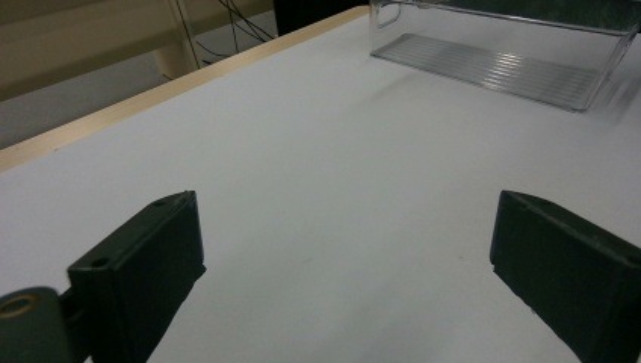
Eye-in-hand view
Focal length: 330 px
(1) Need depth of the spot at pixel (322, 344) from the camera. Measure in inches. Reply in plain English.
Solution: In this image, the depth of the spot at pixel (322, 344) is roughly 7 inches.
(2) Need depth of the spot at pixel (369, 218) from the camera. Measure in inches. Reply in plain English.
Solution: In this image, the depth of the spot at pixel (369, 218) is roughly 9 inches.
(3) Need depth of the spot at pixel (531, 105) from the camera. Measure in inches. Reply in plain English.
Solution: In this image, the depth of the spot at pixel (531, 105) is roughly 13 inches.
